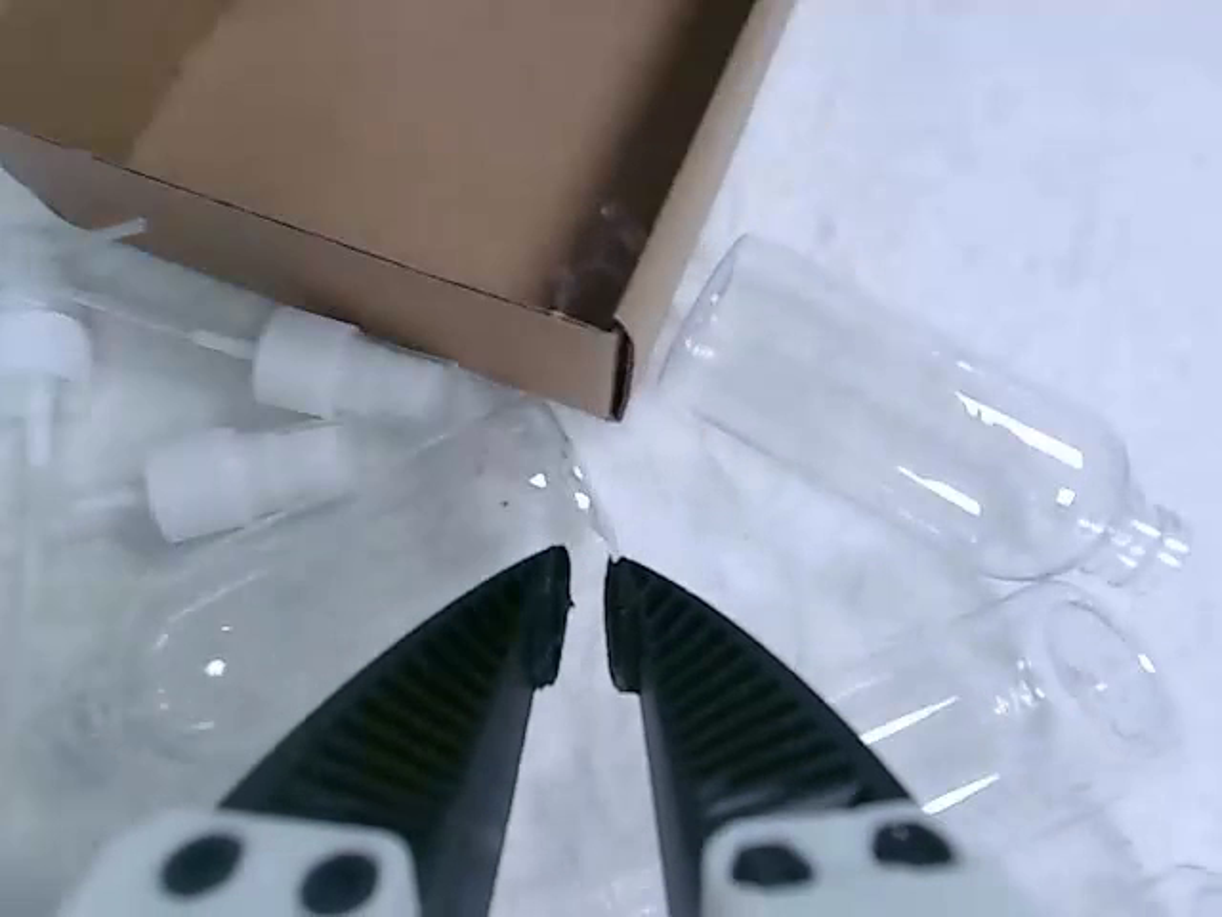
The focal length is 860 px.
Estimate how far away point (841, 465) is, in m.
0.212
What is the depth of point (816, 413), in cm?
21.5
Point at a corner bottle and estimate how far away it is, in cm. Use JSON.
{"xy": [898, 430], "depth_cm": 21.4}
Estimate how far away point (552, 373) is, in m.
0.196
